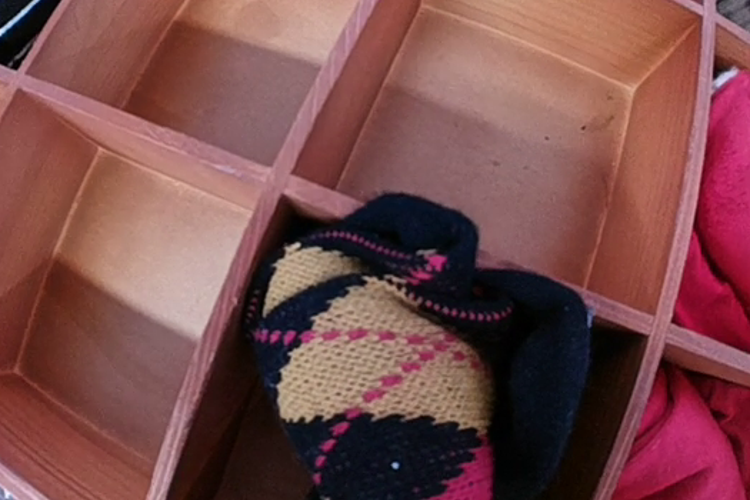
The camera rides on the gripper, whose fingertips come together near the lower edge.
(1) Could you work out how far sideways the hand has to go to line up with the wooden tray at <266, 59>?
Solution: Left 4.8 cm.
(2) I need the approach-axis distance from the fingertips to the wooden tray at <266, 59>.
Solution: 9.3 cm.
